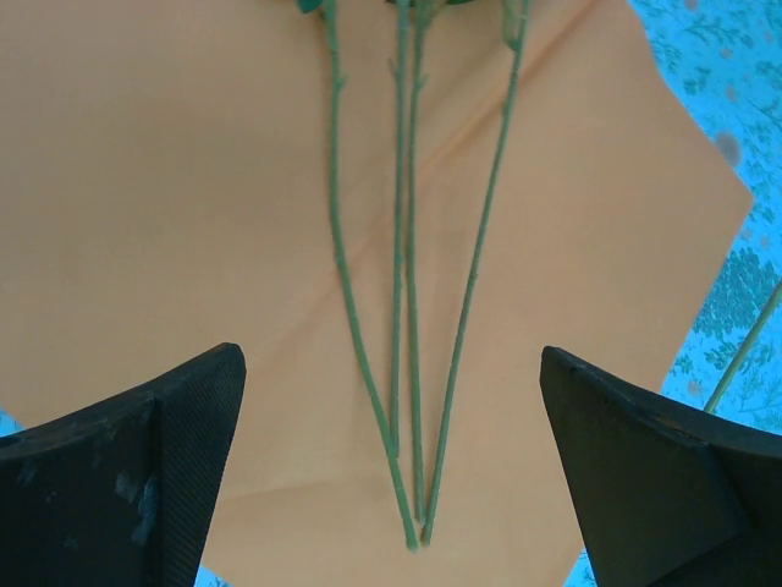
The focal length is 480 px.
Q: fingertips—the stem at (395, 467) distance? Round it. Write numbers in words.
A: nineteen centimetres
